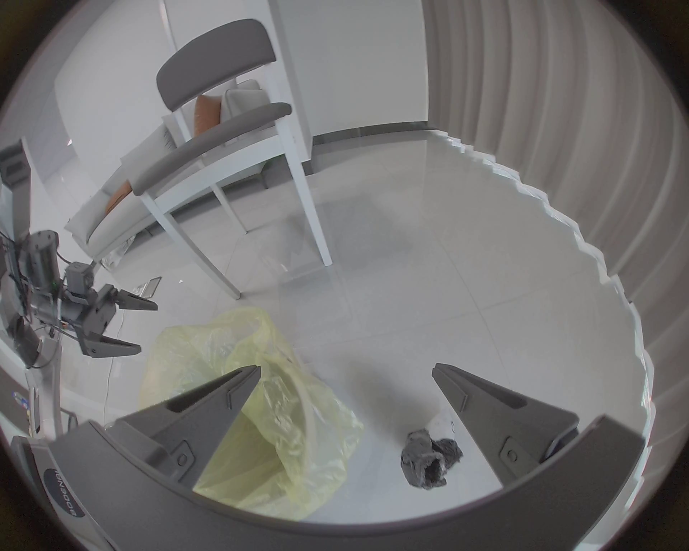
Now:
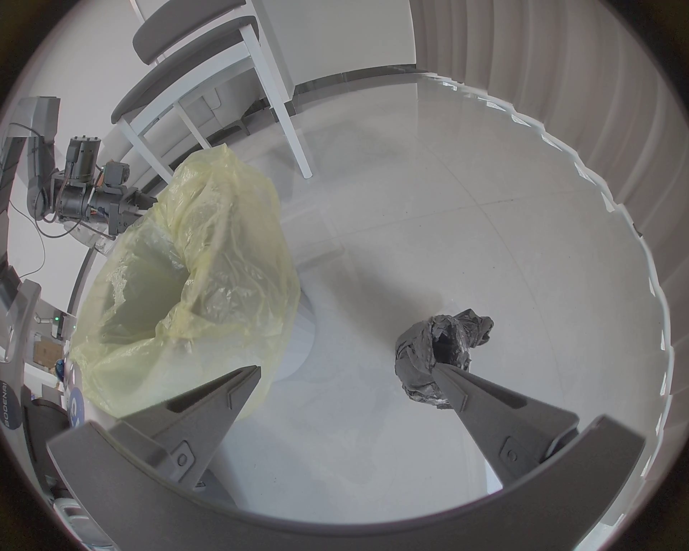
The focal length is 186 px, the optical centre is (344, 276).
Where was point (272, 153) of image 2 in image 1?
[291, 222]
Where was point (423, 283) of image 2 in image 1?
[426, 389]
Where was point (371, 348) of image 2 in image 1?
[382, 439]
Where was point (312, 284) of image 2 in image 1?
[334, 383]
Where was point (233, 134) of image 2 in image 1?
[251, 186]
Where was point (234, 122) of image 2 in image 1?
[254, 175]
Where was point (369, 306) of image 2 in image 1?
[381, 407]
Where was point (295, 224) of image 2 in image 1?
[317, 318]
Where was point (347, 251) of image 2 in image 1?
[365, 355]
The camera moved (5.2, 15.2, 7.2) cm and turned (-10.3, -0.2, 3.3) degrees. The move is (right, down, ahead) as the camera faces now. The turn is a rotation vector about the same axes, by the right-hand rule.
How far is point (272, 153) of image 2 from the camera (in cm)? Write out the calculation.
In image 1: (291, 222)
Lens distortion: too large to triangulate
Depth ≈ 66.0 cm
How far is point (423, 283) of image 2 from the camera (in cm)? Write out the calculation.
In image 1: (426, 389)
Lens distortion: too large to triangulate
Depth ≈ 30.0 cm
